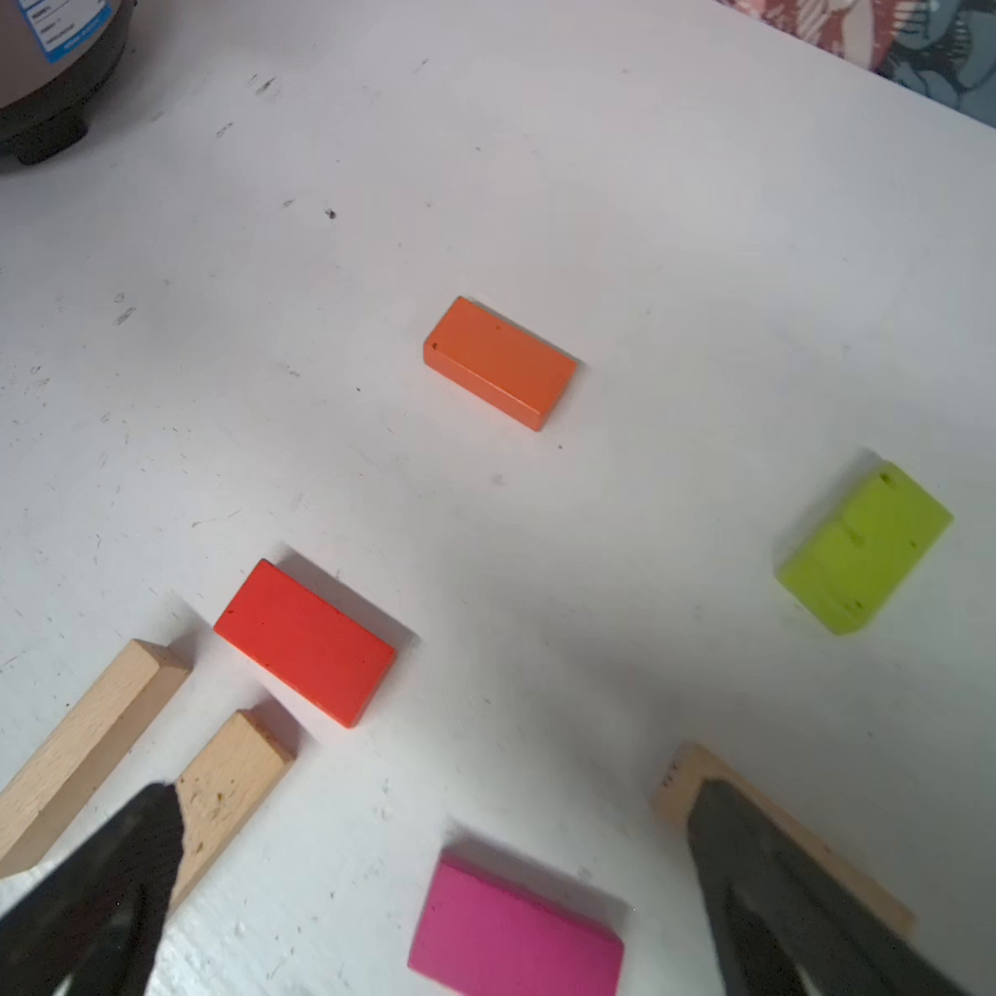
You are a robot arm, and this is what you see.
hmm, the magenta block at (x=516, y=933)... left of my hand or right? Right!
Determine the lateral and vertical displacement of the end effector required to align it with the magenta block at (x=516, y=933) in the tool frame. Move 23 mm to the right and 100 mm down.
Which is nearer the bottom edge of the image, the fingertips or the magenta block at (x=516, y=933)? The magenta block at (x=516, y=933) is nearer the bottom of the image than the fingertips.
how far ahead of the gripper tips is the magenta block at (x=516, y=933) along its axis The magenta block at (x=516, y=933) is 34 mm ahead.
